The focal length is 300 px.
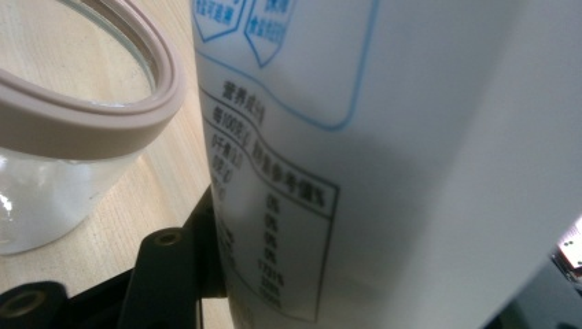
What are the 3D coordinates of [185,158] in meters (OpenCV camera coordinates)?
(-0.076, -0.004, 0.216)

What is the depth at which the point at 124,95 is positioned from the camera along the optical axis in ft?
0.669

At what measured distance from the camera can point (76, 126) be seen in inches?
2.96

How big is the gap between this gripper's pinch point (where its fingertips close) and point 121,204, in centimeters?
11.5

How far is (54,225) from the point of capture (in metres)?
0.124

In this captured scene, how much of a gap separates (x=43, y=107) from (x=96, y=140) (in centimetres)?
1.6

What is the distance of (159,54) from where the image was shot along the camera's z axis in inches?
4.30

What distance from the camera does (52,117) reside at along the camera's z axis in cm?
7.1

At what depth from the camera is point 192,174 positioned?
213 mm

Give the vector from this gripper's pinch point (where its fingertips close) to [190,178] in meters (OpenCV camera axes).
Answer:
(-0.079, 0.004, 0.096)

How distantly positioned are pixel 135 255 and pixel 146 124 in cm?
9.6

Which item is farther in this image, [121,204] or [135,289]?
[121,204]

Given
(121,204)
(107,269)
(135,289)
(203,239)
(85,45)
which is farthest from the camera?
(85,45)

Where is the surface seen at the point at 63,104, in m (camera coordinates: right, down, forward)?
(-0.055, -0.014, 0.071)

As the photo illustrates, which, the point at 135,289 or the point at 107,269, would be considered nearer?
the point at 135,289

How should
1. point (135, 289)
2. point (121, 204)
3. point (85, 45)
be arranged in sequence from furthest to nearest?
point (85, 45) > point (121, 204) > point (135, 289)

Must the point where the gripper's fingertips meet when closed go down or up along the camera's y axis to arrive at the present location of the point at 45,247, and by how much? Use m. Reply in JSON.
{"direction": "down", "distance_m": 0.030}

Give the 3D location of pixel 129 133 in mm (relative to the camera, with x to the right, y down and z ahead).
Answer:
(-47, -9, 87)

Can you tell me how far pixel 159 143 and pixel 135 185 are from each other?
4.1 centimetres

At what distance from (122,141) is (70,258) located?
0.272 ft

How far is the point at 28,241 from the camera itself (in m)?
0.123

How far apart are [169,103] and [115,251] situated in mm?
95

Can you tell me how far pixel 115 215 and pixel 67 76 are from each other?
0.095 meters

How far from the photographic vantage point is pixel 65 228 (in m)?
0.130

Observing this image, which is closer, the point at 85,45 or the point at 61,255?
the point at 61,255

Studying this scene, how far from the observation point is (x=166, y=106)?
9.7 cm

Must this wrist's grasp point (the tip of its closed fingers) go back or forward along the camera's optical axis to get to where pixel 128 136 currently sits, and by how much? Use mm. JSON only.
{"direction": "back", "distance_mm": 24}
